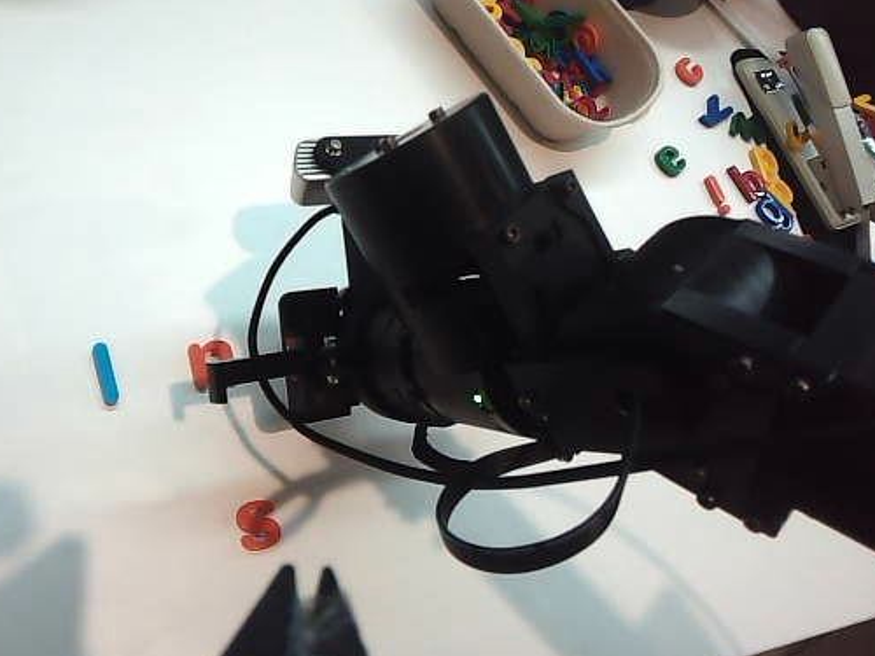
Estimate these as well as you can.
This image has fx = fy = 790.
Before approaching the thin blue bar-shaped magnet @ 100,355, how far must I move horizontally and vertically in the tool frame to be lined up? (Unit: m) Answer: 0.134 metres to the left, 0.147 metres down
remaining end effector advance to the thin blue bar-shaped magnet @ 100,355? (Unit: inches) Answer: 10.4 inches
